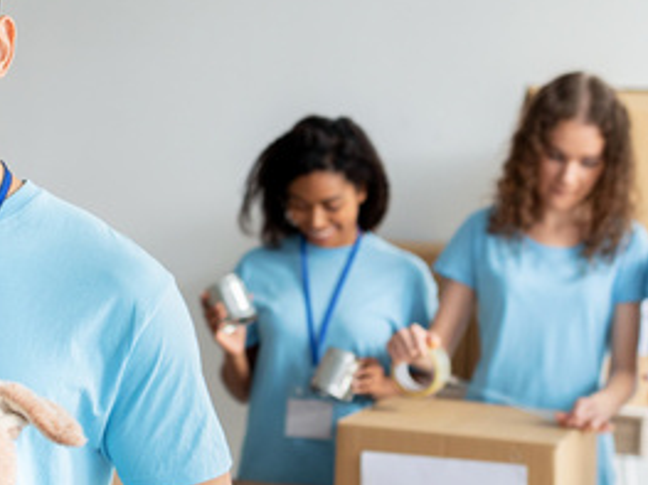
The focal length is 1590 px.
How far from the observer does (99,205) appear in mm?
5277

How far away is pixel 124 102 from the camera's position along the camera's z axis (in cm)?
525

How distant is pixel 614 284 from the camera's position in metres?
3.07

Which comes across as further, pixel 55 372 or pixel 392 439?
pixel 392 439

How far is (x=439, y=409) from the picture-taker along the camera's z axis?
2726 mm

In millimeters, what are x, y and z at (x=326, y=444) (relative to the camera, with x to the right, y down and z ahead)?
(4, 383, 3026)

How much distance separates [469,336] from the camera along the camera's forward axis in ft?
14.8

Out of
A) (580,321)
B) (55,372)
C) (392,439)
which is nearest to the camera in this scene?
(55,372)

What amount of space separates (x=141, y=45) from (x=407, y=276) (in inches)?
87.3

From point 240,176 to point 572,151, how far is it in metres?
2.27

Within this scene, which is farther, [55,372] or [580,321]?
[580,321]

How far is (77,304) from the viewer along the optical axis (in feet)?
4.63

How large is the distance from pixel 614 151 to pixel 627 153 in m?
0.02

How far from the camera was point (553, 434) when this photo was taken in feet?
8.26

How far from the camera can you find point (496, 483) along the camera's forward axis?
2.50 m

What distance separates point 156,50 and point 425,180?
100cm

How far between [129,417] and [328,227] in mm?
1811

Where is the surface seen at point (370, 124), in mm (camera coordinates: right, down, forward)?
(140, -364, 5000)

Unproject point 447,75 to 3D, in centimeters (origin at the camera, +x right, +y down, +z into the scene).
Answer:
(36, -50, 492)

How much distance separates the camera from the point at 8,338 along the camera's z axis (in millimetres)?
1388

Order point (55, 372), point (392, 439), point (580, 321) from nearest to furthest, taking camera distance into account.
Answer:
1. point (55, 372)
2. point (392, 439)
3. point (580, 321)

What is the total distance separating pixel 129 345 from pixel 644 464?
11.8 ft
